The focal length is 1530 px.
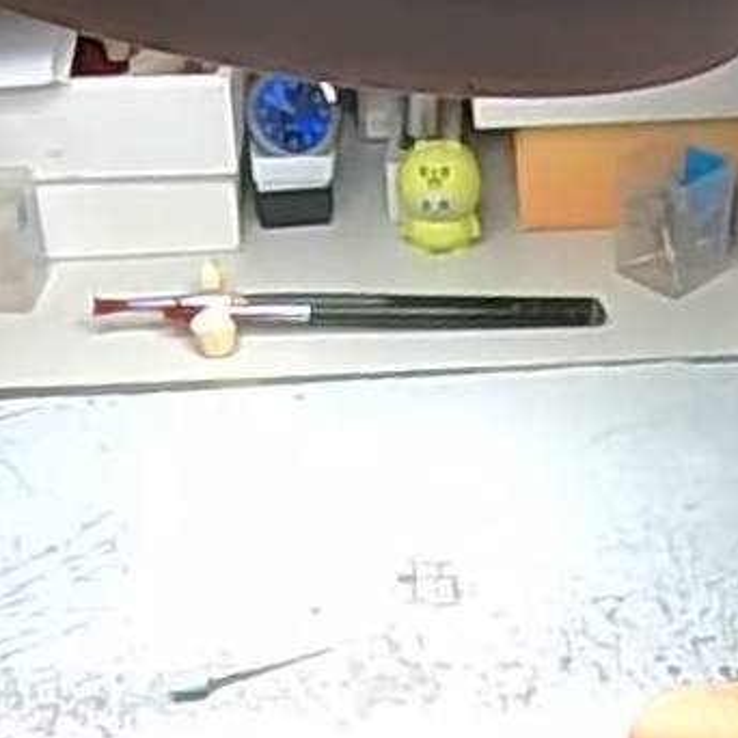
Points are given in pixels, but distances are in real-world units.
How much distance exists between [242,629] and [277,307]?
0.155 meters

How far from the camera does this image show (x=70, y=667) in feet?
1.488

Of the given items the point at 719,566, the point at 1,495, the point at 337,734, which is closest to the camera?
the point at 337,734

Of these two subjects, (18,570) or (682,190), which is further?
(682,190)

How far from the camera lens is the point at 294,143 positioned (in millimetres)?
634

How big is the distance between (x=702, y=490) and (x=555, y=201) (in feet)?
0.581

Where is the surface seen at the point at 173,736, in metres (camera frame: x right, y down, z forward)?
(-0.054, 0.102, 0.430)

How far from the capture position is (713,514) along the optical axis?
49.0cm

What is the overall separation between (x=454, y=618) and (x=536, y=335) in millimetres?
150

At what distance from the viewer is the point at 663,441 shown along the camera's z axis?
1.709ft

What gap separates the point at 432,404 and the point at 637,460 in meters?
0.078

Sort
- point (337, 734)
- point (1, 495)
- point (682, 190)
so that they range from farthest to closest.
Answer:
1. point (682, 190)
2. point (1, 495)
3. point (337, 734)

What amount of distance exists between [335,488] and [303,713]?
0.097 meters

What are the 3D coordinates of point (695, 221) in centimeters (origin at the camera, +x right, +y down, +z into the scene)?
(12.7, -5.8, 59.6)

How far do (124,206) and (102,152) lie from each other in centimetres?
2.4

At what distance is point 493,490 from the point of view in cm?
50.5

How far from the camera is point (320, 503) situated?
0.505 metres

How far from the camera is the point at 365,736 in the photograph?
0.425 m

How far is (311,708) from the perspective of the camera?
0.433m

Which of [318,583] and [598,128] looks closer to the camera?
[318,583]

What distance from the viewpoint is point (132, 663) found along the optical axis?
45.3 centimetres

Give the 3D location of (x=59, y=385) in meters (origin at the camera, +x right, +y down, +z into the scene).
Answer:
(-0.116, 0.006, 0.573)

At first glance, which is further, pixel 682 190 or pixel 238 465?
pixel 682 190
